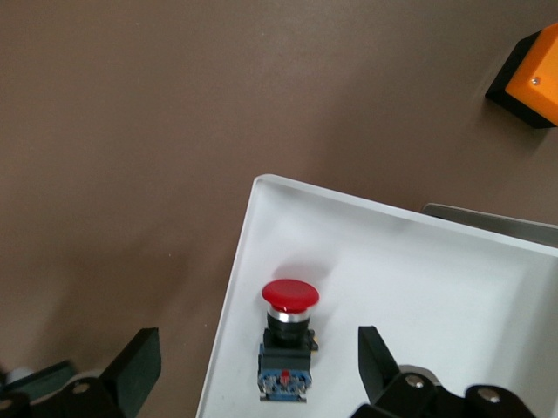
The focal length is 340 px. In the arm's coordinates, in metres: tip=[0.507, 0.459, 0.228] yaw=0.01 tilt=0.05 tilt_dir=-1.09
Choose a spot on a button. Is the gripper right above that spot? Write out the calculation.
Button: pixel (289, 334)
Where the gripper would land: (262, 274)
Error right in the picture ≈ 0.018 m
Error up in the picture ≈ -0.032 m
Picture right, in the arm's axes = (cos(yaw), sin(yaw)) = (cos(0.01), sin(0.01)) = (1.000, 0.010)
Picture up, in the arm's axes = (-sin(yaw), cos(yaw)) = (-0.010, 1.000)
Move = error right × picture right + error up × picture up = 0.018 × (1.000, 0.010) + (-0.032) × (-0.010, 1.000) = (0.018, -0.032) m
Goal = tip + move = (0.507, 0.459) + (0.018, -0.032) = (0.525, 0.427) m
Length of the move = √(0.018² + (-0.032)²) = 0.037 m
Lined up (within 0.02 m)? 0.037 ≥ 0.02, so no
